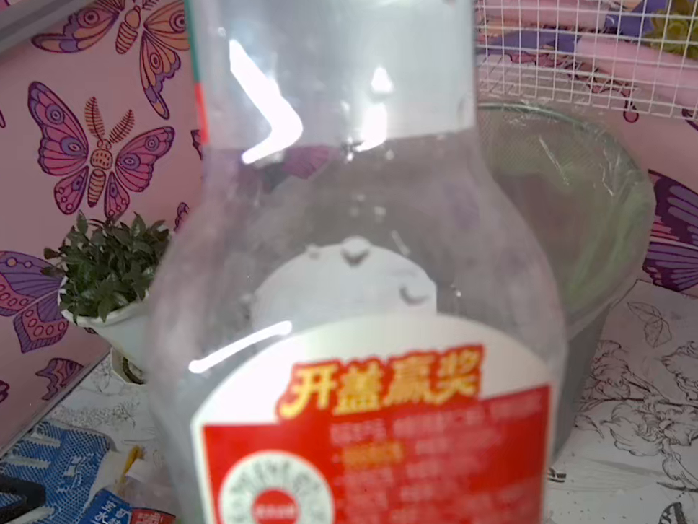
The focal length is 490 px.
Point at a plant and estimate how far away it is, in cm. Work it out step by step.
Location: (104, 263)
Edges: (104, 320), (107, 221)
Size in pixels = sqrt((107 - 104)**2 + (320 - 221)**2) = 99 px
True size ~ 12.0 cm
Depth = focal length * true size / size in pixels = 490 * 12.0 / 99 = 59.4 cm
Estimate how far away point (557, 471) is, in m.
0.511
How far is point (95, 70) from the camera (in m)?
0.691
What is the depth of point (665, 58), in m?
0.314
